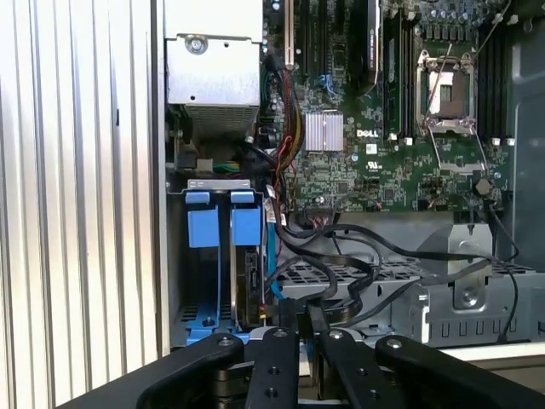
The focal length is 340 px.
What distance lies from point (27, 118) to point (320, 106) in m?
0.319

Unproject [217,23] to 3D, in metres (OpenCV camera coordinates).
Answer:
(-0.037, -0.126, 0.227)

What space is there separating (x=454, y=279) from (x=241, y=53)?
25.7 cm

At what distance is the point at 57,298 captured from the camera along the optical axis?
0.364 metres

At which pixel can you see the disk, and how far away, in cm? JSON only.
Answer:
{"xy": [251, 285], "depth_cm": 24.9}

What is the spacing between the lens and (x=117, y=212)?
0.375m

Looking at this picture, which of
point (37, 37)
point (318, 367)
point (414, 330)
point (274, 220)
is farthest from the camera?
point (37, 37)

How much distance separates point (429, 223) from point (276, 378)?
0.403 m

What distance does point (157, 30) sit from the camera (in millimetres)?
218

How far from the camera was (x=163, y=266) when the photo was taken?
0.744 ft

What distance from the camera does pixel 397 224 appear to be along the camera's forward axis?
1.399 feet

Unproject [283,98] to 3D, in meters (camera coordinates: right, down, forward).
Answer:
(0.011, -0.103, 0.314)

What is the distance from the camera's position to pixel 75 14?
1.190 ft

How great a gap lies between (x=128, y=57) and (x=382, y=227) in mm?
360

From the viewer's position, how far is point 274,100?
1.214 feet

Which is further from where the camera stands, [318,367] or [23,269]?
[23,269]

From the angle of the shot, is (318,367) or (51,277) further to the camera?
(51,277)

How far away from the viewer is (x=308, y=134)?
0.382 m
